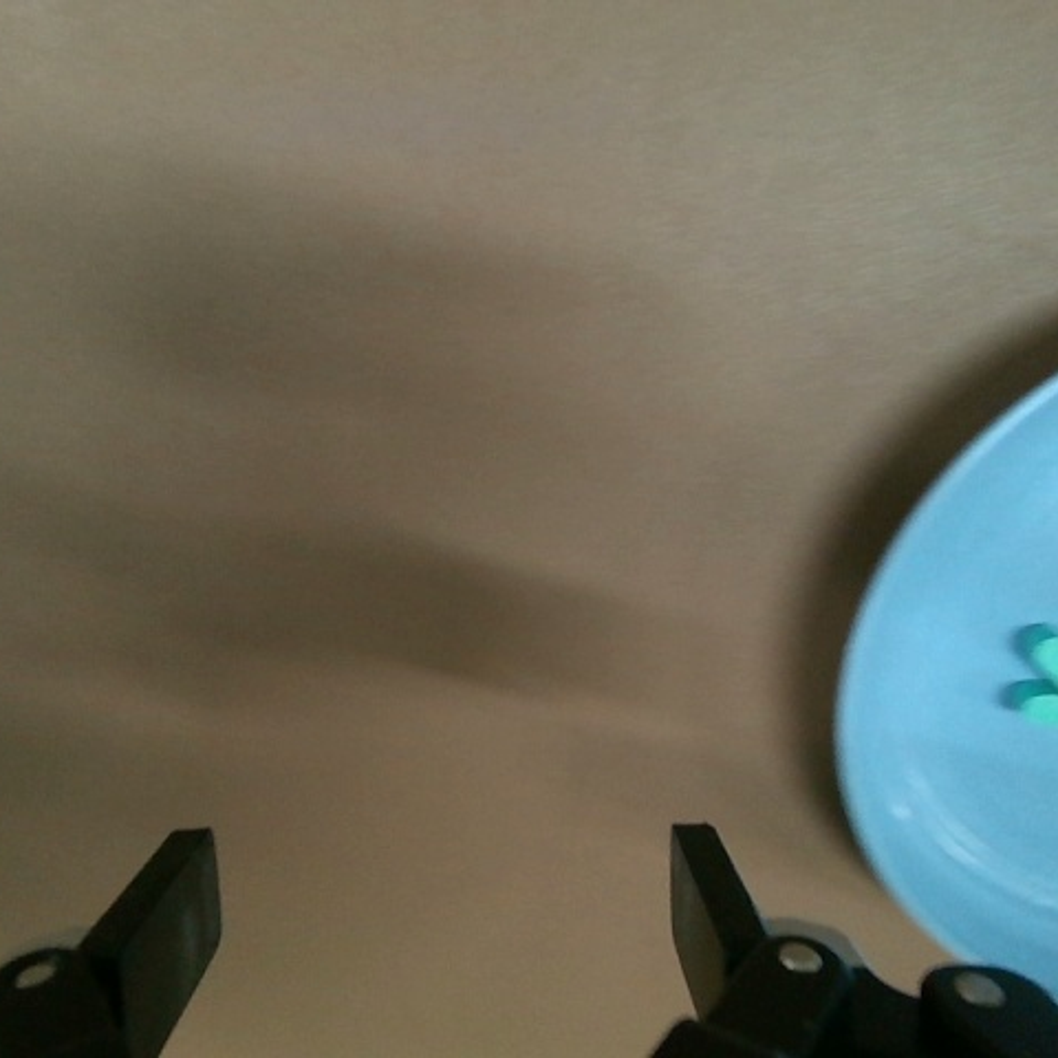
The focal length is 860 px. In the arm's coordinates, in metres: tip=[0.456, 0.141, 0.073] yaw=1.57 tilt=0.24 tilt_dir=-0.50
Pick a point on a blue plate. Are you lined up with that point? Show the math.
Blue plate: at (1021, 684)
Going straight down, the gripper lands at: (490, 657)
Error right in the image ~ 0.137 m
Error up in the image ~ 0.001 m
Image right, in the arm's axes = (cos(yaw), sin(yaw)) = (cos(1.57), sin(1.57)) = (0.001, 1.000)
Image up, in the arm's axes = (-sin(yaw), cos(yaw)) = (-1.000, 0.001)
Move = error right * image right + error up * image up = 0.137 * (0.001, 1.000) + 0.001 * (-1.000, 0.001) = (-0.001, 0.137) m
Goal = tip + move = (0.456, 0.141) + (-0.001, 0.137) = (0.455, 0.278) m
Distance to move = sqrt((-0.001)**2 + 0.137**2) = 0.137 m
Lined up (within 0.02 m)? 0.137 >= 0.02, so no
